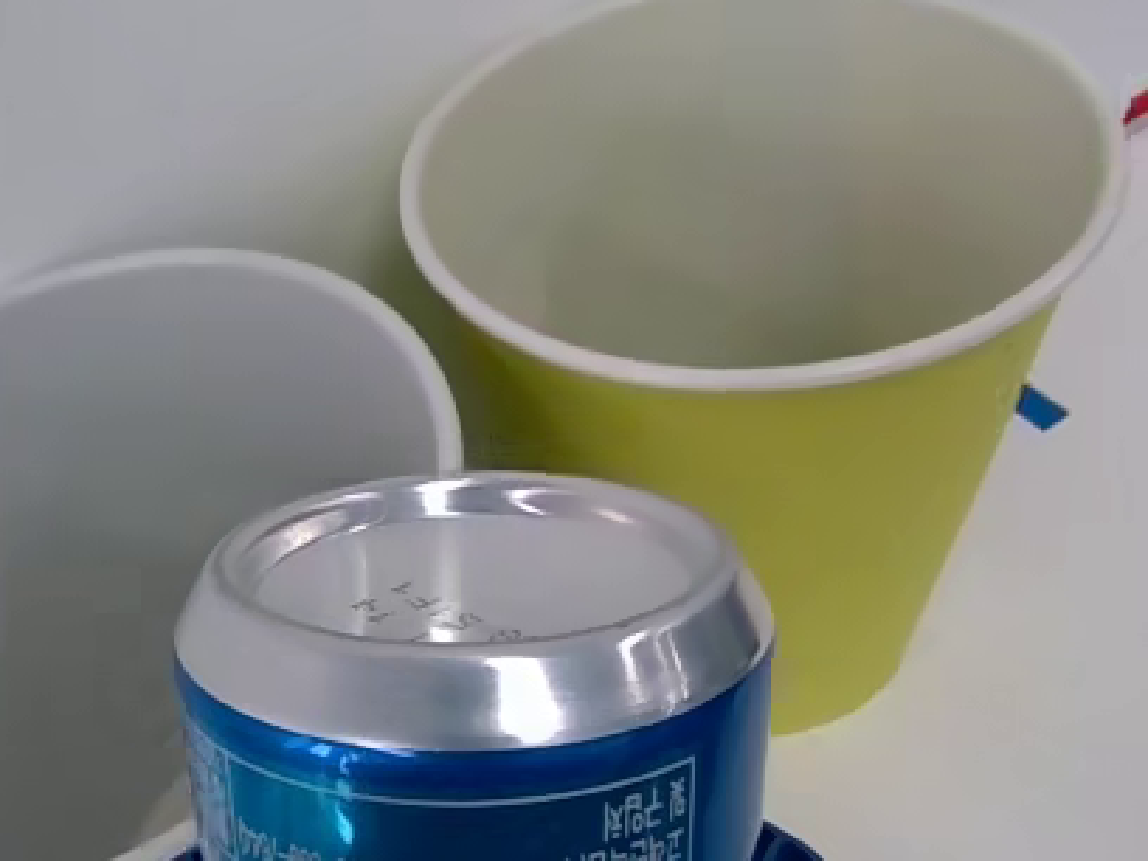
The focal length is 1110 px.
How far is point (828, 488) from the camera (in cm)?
30.9
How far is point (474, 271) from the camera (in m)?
0.37
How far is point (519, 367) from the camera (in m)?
0.30
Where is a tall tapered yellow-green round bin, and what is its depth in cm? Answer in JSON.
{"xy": [797, 381], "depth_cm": 26.8}
